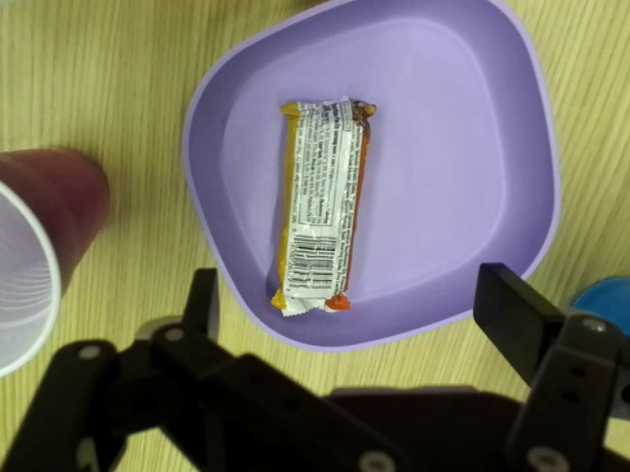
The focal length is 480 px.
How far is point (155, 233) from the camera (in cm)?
29.3
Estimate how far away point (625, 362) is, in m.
0.105
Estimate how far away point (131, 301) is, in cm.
30.8
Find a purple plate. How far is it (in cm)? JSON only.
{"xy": [430, 151], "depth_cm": 27.3}
